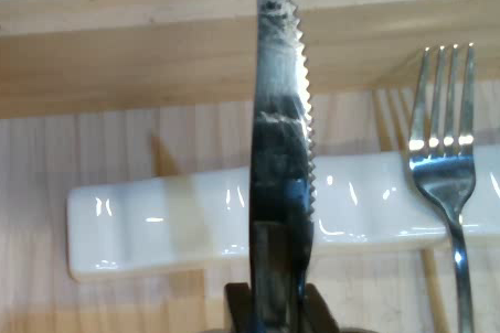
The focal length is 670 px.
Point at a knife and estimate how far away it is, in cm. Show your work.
Location: (282, 191)
Opposite edges: (251, 166), (312, 166)
Apparent size = 312 - 251 = 61 px
Actual size ≈ 1.5 cm
Distance from the camera = focal length * actual size / apparent size = 670 * 1.5 / 61 = 16.5 cm
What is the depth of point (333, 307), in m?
0.305
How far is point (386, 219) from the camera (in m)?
0.292
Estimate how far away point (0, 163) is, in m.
0.330
